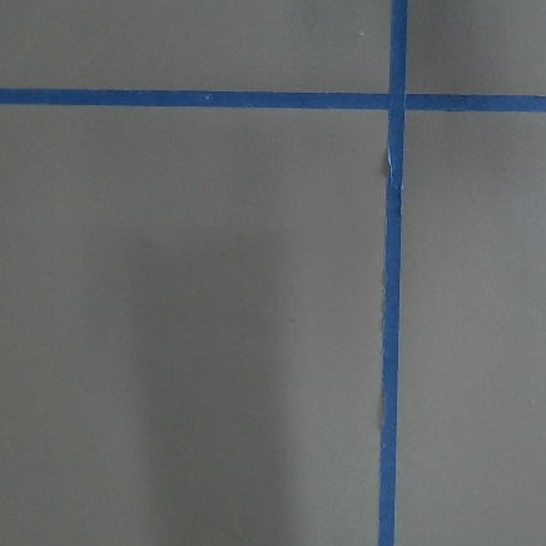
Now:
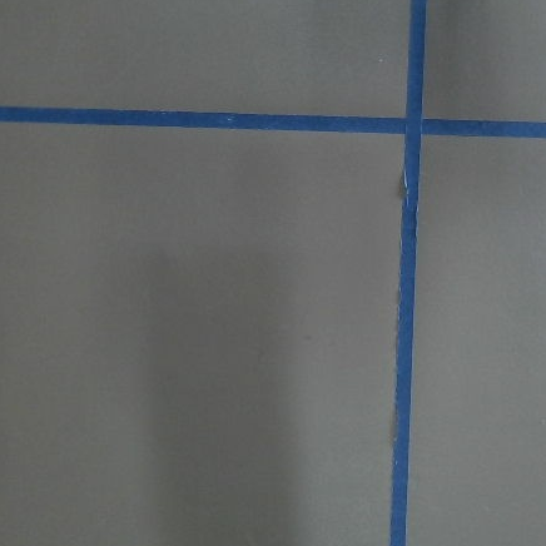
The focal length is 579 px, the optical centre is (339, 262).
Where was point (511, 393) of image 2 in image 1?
[500, 374]
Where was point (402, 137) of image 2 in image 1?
[385, 112]
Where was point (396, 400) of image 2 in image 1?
[383, 382]
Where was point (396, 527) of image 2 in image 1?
[385, 512]
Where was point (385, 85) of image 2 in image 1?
[367, 60]
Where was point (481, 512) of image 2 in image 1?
[471, 495]
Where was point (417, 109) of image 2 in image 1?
[400, 84]
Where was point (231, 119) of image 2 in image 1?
[209, 97]
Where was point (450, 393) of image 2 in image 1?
[438, 375]
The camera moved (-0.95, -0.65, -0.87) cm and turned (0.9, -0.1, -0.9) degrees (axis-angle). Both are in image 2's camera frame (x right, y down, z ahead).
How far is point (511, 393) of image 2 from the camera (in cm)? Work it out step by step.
Same point in image 1: (500, 374)
Lens distortion: small
Corrected for the turn = (500, 374) rotated by (-0.9, 0.1, 0.9) degrees = (500, 386)
Disparity in x = 500 - 511 = -11 px
Pixels from centre = 500 - 339 = 161 px
Depth = (focal length · move right - pixels from centre · move ahead) / disparity = (579 · (-0.95) - 161 · (-0.87)) / (-11) = (-550.05 - (-140.07)) / (-11) = -409.98 / (-11) = 37.3 cm
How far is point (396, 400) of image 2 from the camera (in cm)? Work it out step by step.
Same point in image 1: (383, 382)
Lens distortion: small
Corrected for the turn = (383, 382) rotated by (-0.9, 0.1, 0.9) degrees = (382, 392)
Disparity in x = 382 - 396 = -14 px
Pixels from centre = 382 - 339 = 43 px
Depth = (focal length · move right - pixels from centre · move ahead) / disparity = (579 · (-0.95) - 43 · (-0.87)) / (-14) = (-550.05 - (-37.41)) / (-14) = -512.64 / (-14) = 36.6 cm
